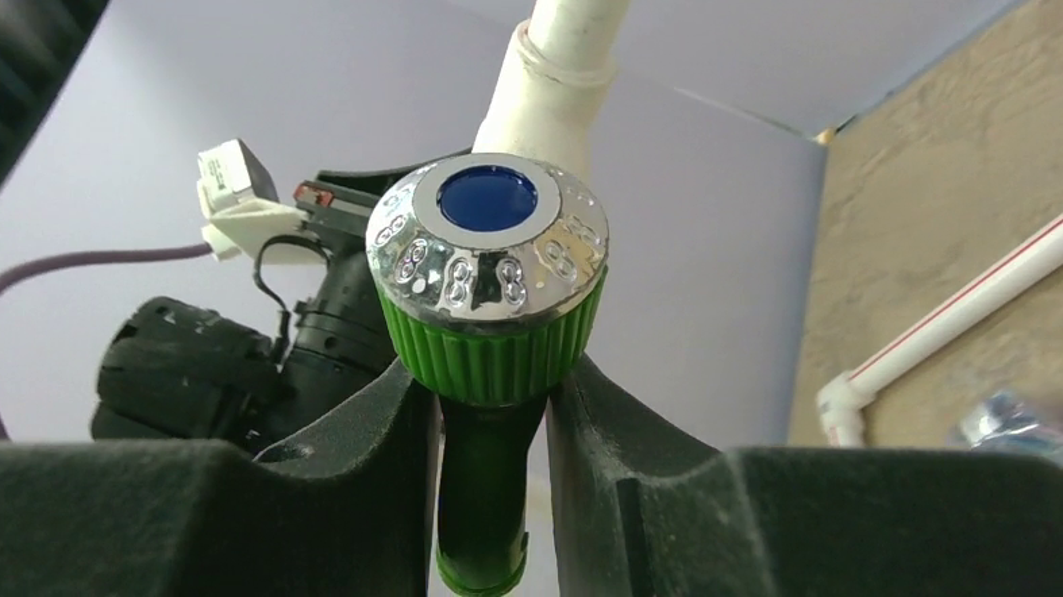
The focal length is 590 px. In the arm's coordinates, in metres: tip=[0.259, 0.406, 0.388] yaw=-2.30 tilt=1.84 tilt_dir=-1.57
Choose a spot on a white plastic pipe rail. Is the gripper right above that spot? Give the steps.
White plastic pipe rail: pixel (1032, 260)
Where the gripper would land: right of the image
Offset right in the image ≈ 0.147 m, after correcting for the viewing angle (in raw pixels, the point is left of the landing spot)
Offset up in the image ≈ 0.247 m
Image right, in the arm's axes = (cos(yaw), sin(yaw)) = (cos(-2.30), sin(-2.30)) = (-0.666, -0.746)
Image up, in the arm's axes = (-sin(yaw), cos(yaw)) = (0.746, -0.666)
Move = offset right × image right + offset up × image up = 0.147 × (-0.666, -0.746) + 0.247 × (0.746, -0.666) = (0.086, -0.274) m
Target = tip + move = (0.259, 0.406) + (0.086, -0.274) = (0.345, 0.132) m
Length of the move = √(0.086² + (-0.274)²) = 0.287 m
Lined up (within 0.02 m)? 0.287 ≥ 0.02, so no
